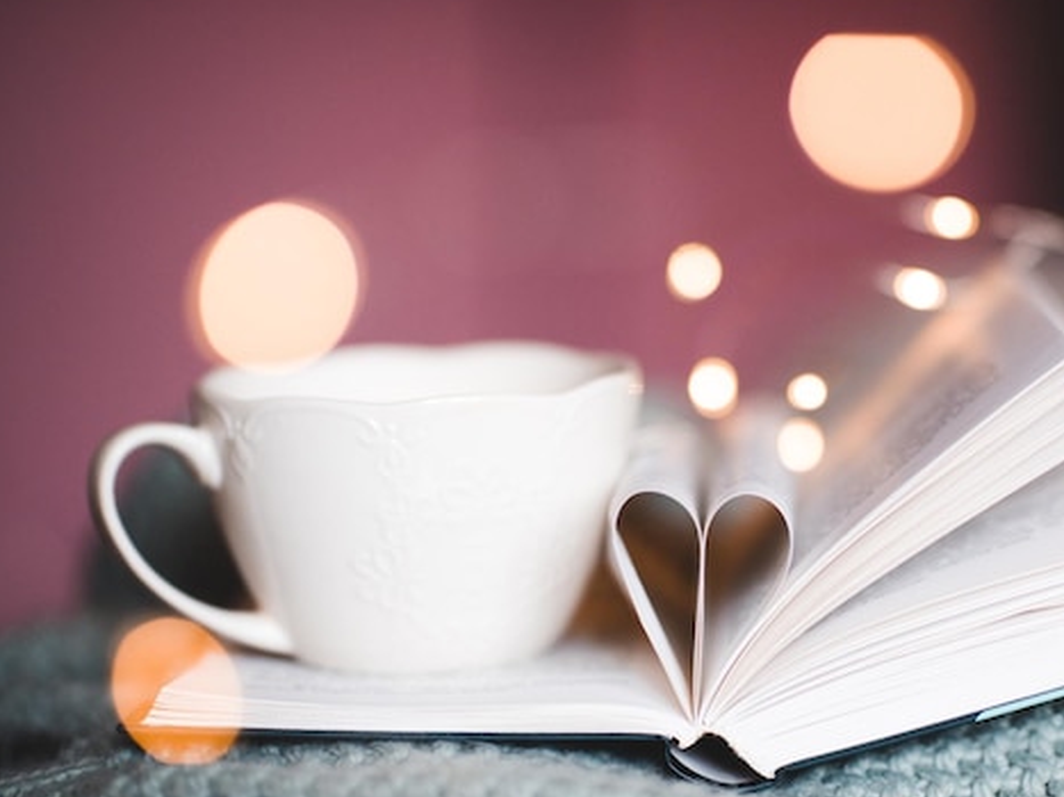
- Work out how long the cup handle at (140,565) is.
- Roughly 0.061 meters
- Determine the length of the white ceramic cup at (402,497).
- Roughly 0.121 meters
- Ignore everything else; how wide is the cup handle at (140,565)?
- Roughly 0.030 meters
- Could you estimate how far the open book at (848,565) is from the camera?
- Roughly 0.373 meters
